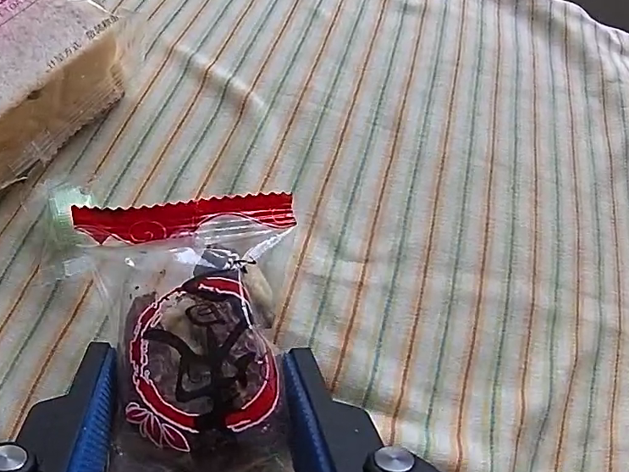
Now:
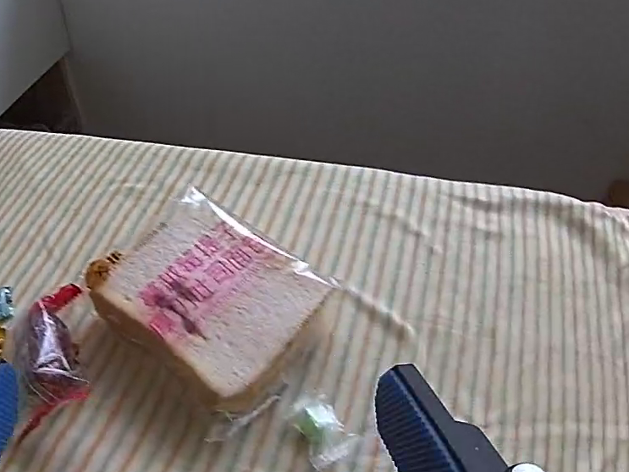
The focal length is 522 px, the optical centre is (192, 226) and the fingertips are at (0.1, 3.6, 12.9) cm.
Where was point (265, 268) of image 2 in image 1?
[31, 0]
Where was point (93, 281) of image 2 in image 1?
out of view
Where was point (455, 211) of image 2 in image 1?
out of view
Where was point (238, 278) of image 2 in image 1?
out of view
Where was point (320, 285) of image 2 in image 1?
[99, 14]
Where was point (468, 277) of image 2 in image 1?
[367, 49]
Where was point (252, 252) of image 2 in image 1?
out of view
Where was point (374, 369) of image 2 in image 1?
[190, 150]
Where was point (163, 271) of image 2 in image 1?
out of view
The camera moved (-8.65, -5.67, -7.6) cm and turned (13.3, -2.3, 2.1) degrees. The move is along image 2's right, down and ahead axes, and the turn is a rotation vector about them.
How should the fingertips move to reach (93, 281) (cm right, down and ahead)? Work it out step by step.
In image 1: out of view, so can't triangulate
Estimated depth ≈ 26.6 cm
Right of the camera = (x - centre x) × depth / focal length = (93 - 192) × 26.6 / 522 = -5.0 cm
Down from the camera = (y - centre y) × depth / focal length = (281 - 226) × 26.6 / 522 = 2.8 cm
Offset = (right, down, depth) - fingertips = (-5.0, 2.8, 26.6) - (0.1, 3.6, 12.9) = (-5.1, -0.8, 13.7) cm
Between the fingers? no
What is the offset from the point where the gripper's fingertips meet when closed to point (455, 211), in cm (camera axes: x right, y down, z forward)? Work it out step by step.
In image 1: out of view, so can't triangulate
Estimated depth ≈ 31.1 cm
Right of the camera ≈ 17.2 cm
Down from the camera ≈ -1.0 cm
Offset = (right, down, depth) - fingertips = (17.2, -1.0, 31.1) - (0.1, 3.6, 12.9) = (17.1, -4.6, 18.2) cm
Between the fingers? no
